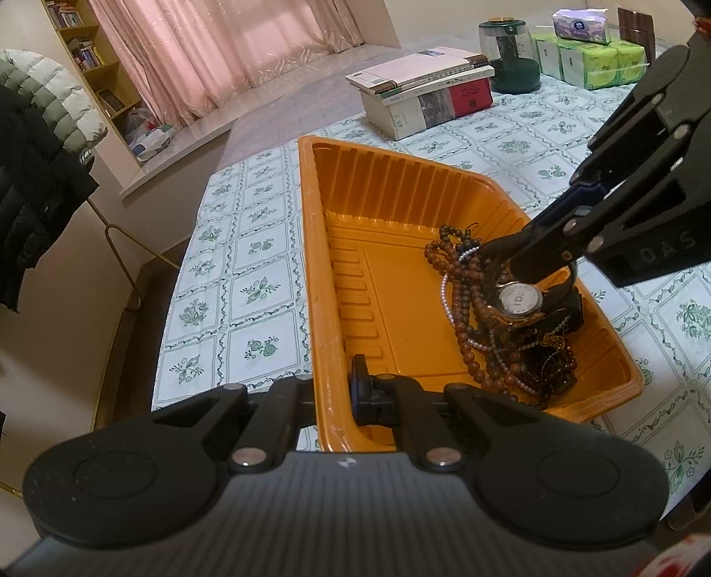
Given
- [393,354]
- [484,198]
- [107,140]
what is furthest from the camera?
[107,140]

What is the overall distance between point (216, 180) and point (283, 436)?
730mm

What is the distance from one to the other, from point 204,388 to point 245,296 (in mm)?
125

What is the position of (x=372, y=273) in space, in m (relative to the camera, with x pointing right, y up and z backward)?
(0.019, 0.006, -0.252)

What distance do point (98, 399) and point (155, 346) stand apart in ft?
1.145

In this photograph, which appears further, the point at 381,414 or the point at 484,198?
the point at 484,198

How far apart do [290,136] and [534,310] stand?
0.706 metres

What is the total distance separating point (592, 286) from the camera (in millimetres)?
240

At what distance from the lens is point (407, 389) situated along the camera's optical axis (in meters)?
0.097

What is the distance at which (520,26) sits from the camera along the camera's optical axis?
442 mm

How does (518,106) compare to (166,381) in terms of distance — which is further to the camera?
(518,106)

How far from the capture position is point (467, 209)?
319mm

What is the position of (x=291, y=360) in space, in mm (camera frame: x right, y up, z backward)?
(-53, -76, -308)

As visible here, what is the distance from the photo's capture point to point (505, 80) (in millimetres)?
533

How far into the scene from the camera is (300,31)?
5.256 feet

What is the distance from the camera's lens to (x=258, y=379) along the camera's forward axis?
11.94 inches

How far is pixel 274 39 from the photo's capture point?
1.603 m

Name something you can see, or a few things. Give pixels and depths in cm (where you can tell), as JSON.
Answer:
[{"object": "wristwatch", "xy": [520, 300]}, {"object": "orange plastic tray", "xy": [351, 284], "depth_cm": 23.7}, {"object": "dark green jar", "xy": [511, 53], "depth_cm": 50.2}]
